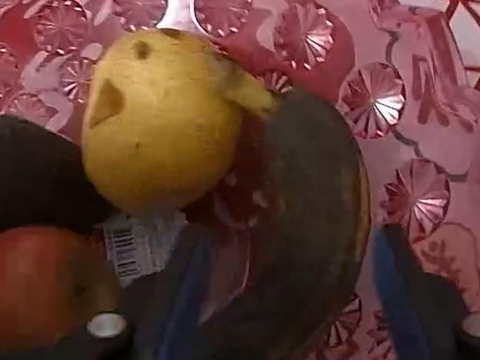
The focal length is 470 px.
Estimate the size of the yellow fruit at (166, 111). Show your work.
Actual size ≈ 6.9 cm
Endpoints: (102, 195), (214, 50)
Apparent size = √((214 − 102)² + (195 − 50)²) = 183 px
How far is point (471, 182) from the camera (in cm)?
13.8
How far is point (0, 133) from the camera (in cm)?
15.8
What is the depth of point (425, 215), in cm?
14.8
